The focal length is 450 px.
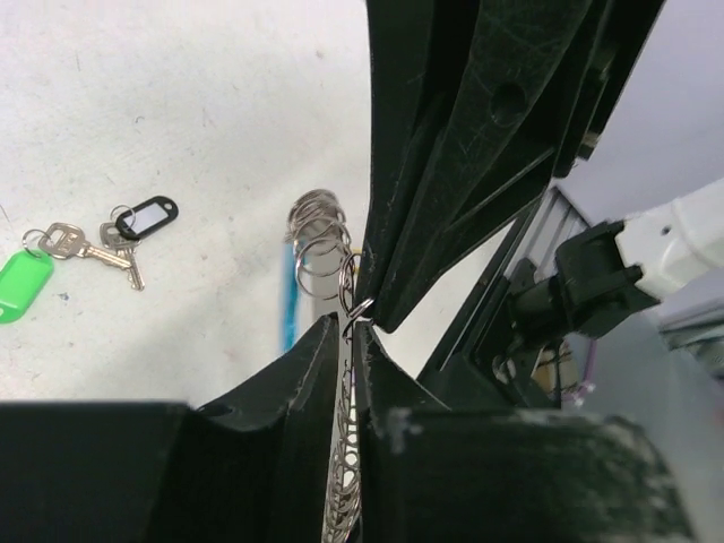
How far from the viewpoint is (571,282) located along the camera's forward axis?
40.3 centimetres

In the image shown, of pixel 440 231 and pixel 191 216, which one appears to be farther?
pixel 191 216

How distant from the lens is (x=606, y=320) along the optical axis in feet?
1.312

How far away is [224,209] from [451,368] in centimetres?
25.0

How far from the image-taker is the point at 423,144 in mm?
125

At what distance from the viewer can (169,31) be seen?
1.360 feet

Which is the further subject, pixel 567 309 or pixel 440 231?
pixel 567 309

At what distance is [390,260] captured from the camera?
0.462 ft

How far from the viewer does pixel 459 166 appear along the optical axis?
0.379 ft

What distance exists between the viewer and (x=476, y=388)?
42.6 centimetres

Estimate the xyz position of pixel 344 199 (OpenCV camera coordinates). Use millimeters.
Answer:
(-15, -76, 442)

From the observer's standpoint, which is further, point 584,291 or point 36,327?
point 584,291

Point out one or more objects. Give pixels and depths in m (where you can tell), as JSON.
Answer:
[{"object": "black-tagged key", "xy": [147, 215], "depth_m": 0.320}, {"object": "coil", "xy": [317, 238]}, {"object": "green-tagged key", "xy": [23, 285], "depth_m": 0.260}]

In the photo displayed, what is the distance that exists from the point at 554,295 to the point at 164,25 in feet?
1.498

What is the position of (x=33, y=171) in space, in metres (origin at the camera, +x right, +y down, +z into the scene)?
(-0.218, -0.070, 0.294)

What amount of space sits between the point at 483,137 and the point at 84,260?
0.276m

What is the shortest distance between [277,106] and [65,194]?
22.2cm

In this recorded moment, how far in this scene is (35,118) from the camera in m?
0.310
